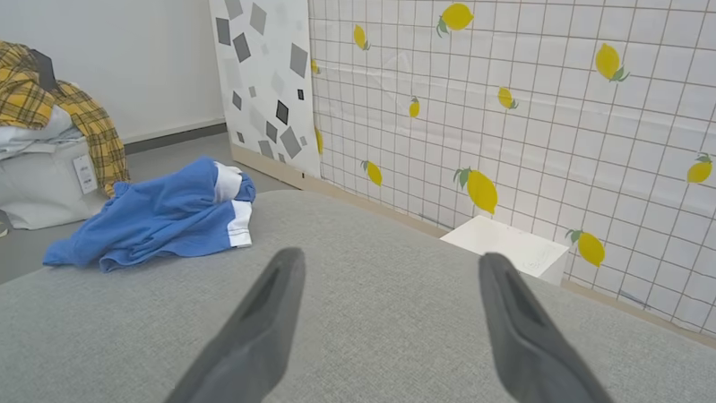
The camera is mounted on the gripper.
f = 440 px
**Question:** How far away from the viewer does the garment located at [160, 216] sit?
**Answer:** It's roughly 0.461 metres from the lens.

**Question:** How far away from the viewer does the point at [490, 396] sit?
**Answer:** It's roughly 0.282 metres from the lens.

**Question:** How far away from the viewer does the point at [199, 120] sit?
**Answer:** It's roughly 2.087 metres from the lens.

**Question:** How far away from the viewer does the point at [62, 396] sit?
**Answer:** It's roughly 0.304 metres from the lens.

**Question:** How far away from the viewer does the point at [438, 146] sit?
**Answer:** It's roughly 1.042 metres from the lens.

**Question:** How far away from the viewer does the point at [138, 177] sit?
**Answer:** It's roughly 1.662 metres from the lens.

